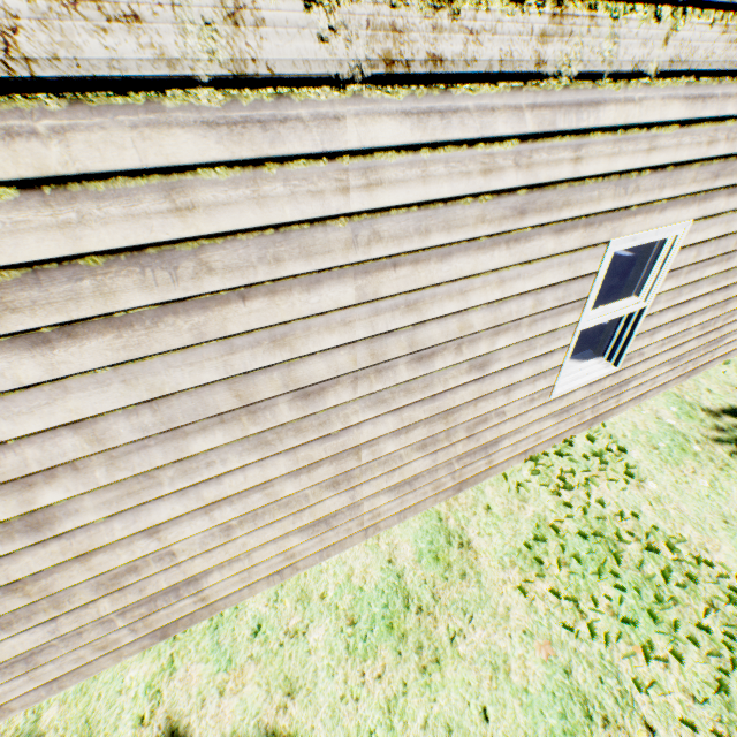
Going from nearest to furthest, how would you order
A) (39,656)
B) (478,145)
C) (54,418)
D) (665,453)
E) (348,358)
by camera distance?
(54,418) → (478,145) → (348,358) → (39,656) → (665,453)

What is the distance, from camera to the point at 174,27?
1150 millimetres

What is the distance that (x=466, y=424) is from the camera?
3.27 metres

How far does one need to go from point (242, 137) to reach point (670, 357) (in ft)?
17.7

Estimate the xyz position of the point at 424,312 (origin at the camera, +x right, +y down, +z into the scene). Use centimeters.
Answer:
(35, -35, 229)

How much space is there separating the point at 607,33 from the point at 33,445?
3357 mm

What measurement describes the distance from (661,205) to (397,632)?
3929 millimetres

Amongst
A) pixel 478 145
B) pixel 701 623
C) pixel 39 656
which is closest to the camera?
pixel 478 145

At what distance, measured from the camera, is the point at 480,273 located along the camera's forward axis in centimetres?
233

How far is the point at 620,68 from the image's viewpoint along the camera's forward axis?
197 centimetres

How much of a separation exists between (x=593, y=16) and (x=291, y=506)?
3.32 metres

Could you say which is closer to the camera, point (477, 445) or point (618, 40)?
point (618, 40)

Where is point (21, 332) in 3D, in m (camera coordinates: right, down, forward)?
(-1.32, -0.14, 1.40)

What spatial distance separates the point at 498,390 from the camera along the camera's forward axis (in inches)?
126

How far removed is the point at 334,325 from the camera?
204cm

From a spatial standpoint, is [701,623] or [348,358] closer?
[348,358]

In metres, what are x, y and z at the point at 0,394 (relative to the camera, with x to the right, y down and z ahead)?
(-1.48, 0.10, 1.49)

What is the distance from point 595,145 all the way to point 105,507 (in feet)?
11.4

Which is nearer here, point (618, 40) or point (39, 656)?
point (618, 40)

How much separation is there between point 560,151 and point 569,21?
560 mm

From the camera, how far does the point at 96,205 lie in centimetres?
130

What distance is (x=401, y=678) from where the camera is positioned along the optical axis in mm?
2756

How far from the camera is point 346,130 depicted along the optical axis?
1531 mm
